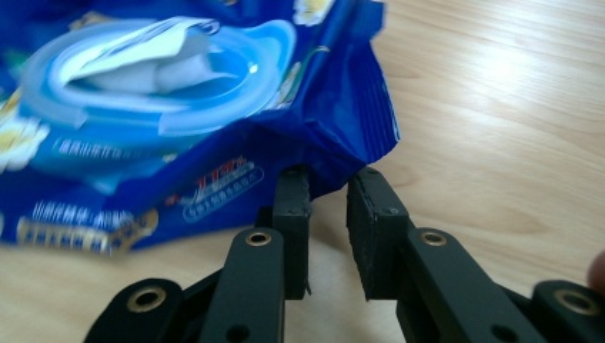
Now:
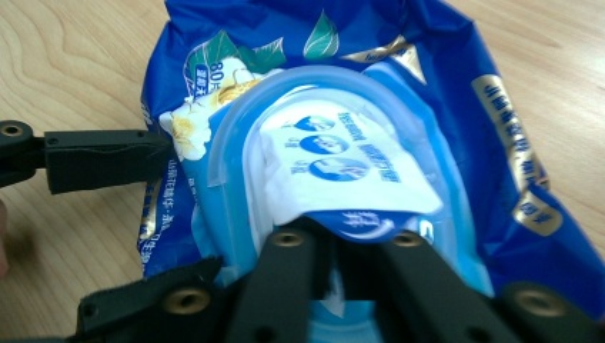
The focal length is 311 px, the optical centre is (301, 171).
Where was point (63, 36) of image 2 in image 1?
out of view
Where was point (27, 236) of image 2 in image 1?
out of view
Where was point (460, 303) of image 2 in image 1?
on the gripper
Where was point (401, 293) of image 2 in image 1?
on the gripper
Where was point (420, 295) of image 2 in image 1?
on the gripper
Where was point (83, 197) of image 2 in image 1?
out of view
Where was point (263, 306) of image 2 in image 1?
on the gripper
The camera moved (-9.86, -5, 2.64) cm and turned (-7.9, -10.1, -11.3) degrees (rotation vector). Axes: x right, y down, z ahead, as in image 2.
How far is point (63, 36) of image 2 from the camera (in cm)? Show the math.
Same point in image 1: out of view, so can't triangulate
Estimated depth ≈ 19.2 cm
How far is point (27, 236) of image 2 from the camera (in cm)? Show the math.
Same point in image 1: out of view, so can't triangulate
Estimated depth ≈ 13.5 cm
